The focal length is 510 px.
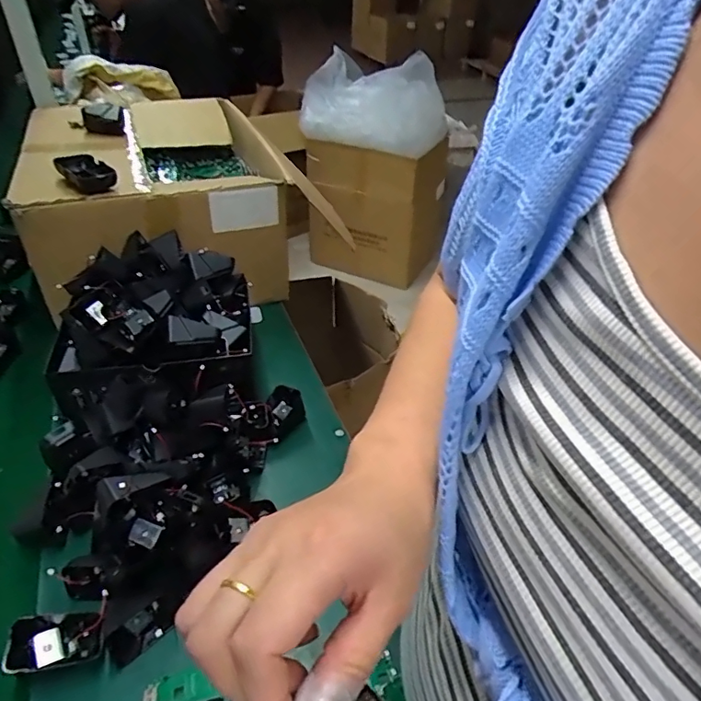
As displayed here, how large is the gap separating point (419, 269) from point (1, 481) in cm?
194.0

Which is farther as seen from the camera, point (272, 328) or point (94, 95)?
point (94, 95)

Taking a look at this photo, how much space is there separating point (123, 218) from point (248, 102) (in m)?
2.057

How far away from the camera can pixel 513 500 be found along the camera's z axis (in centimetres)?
20.5

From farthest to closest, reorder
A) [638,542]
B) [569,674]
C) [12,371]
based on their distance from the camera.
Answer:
[12,371], [569,674], [638,542]

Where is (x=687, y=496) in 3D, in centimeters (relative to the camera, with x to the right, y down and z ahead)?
(9.8, 4.2, 14.9)

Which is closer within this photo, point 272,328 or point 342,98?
point 272,328

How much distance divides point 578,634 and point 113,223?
0.709 meters

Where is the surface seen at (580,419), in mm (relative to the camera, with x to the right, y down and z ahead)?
(80, 24, 179)

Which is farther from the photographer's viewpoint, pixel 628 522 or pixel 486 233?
pixel 486 233

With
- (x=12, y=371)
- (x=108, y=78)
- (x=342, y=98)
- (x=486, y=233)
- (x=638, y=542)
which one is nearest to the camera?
(x=638, y=542)

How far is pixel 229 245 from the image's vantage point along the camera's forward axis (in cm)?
77.0

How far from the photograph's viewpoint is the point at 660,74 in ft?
0.533

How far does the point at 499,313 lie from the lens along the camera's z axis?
0.198 metres

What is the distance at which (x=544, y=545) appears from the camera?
189 millimetres

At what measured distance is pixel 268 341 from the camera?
0.789m

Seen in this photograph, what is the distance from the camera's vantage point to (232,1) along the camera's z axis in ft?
6.656

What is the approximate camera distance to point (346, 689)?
0.184 metres

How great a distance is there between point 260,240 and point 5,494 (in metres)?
0.469

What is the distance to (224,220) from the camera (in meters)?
0.743

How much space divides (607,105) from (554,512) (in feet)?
0.466

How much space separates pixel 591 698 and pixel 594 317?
0.127m

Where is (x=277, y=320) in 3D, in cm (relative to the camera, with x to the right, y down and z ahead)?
(-12.3, -5.0, 86.0)
